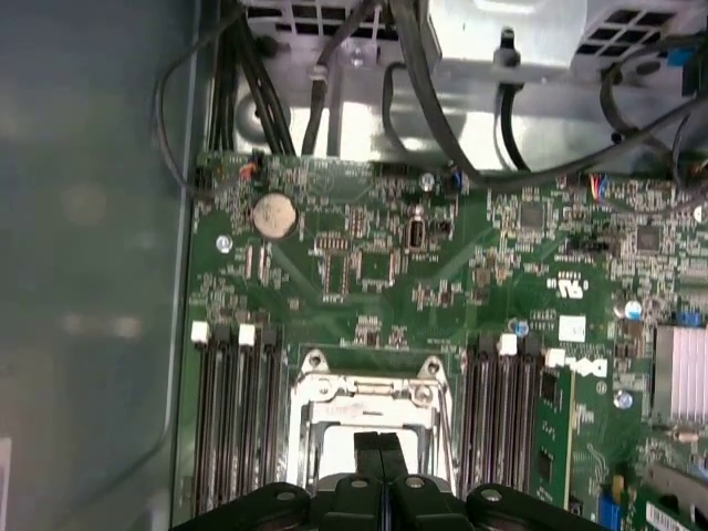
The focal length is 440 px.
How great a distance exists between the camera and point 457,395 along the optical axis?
206mm

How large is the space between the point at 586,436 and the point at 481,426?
5.2 cm

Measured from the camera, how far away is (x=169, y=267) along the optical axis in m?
0.194

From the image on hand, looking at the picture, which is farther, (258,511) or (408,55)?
(408,55)

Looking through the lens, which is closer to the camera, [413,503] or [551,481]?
[413,503]

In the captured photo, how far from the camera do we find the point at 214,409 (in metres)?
0.203

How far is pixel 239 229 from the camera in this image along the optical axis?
0.683 ft

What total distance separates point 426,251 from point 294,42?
12.7cm

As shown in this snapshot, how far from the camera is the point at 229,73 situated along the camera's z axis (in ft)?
0.736

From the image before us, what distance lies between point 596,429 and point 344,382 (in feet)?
0.405

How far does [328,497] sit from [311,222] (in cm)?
13.1

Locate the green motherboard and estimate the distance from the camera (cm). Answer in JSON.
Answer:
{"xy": [377, 266], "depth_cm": 20.9}

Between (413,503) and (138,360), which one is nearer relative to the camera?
(413,503)

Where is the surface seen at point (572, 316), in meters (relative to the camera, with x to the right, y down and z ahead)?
(0.106, 0.023, 0.210)

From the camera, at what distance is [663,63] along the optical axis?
0.221 metres

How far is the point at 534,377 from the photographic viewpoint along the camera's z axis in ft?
0.665

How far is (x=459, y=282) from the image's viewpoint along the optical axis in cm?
20.9

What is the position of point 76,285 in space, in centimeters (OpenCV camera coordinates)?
(-8.0, 0.5, 12.7)
